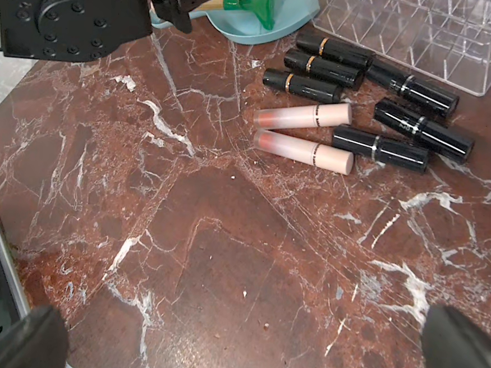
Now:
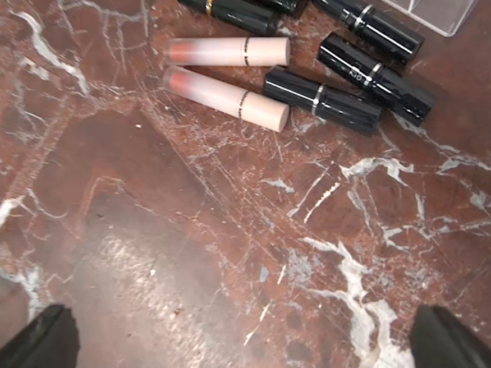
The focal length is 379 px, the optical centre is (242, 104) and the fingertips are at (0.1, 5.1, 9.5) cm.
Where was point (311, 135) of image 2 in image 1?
[373, 177]
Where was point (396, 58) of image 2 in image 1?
[438, 113]
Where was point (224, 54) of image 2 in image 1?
[300, 118]
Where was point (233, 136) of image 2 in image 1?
[308, 181]
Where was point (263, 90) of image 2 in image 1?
[331, 143]
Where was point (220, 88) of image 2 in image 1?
[297, 143]
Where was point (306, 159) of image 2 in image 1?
[369, 196]
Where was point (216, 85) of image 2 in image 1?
[294, 141]
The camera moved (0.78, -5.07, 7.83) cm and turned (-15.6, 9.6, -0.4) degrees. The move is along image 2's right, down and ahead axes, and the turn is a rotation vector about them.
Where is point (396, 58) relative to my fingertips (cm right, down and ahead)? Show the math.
Same point in image 1: (438, 113)
Lens distortion: small, but non-square pixels can throw off triangulation
Depth by eye ≈ 24.0 cm
Right of the camera = (x − centre x) × depth / focal length = (396 − 242) × 24.0 / 379 = 9.8 cm
Down from the camera = (y − centre y) × depth / focal length = (58 − 104) × 24.0 / 379 = -2.9 cm
Offset = (right, down, depth) − fingertips = (9.8, -2.9, 24.0) − (0.1, 5.1, 9.5) = (9.7, -8.0, 14.5) cm
Would closing now pinch that exact spot? no
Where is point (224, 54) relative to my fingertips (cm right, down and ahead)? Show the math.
Same point in image 1: (300, 118)
Lens distortion: small, but non-square pixels can throw off triangulation
Depth by eye ≈ 26.6 cm
Right of the camera ≈ -1.2 cm
Down from the camera ≈ -3.3 cm
Offset = (right, down, depth) − fingertips = (-1.2, -3.3, 26.6) − (0.1, 5.1, 9.5) = (-1.3, -8.4, 17.1) cm
Would closing now pinch that exact spot? no
